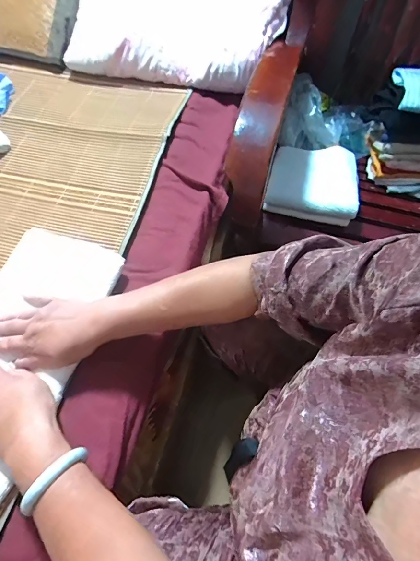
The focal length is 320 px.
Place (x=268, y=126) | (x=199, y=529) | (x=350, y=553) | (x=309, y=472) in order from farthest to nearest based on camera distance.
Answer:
(x=268, y=126)
(x=199, y=529)
(x=309, y=472)
(x=350, y=553)

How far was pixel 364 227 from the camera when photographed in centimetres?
69.4

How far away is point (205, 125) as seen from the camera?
67.4cm

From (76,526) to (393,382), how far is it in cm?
31.6

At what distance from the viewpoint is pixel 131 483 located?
51.0 cm

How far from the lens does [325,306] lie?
319mm

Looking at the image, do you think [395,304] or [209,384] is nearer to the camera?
[395,304]

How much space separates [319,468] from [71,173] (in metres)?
0.62

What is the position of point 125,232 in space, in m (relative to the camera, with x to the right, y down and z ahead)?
(-0.139, -0.078, 0.540)

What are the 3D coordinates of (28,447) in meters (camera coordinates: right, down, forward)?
(-0.188, 0.173, 0.338)

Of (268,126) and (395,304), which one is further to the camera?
(268,126)

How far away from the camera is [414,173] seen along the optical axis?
2.412ft

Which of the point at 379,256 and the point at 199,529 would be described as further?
the point at 199,529

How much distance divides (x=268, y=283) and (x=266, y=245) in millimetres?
312

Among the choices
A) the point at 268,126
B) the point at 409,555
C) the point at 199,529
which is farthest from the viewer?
the point at 268,126

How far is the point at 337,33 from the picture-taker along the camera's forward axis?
0.85 m

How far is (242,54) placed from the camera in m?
0.65

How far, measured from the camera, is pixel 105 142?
65.6 cm

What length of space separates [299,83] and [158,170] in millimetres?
496

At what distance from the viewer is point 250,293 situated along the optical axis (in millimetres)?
398

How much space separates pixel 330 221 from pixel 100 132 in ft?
1.68

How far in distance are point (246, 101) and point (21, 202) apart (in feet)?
1.44

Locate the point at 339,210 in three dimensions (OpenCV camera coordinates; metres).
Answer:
(0.263, -0.142, 0.658)
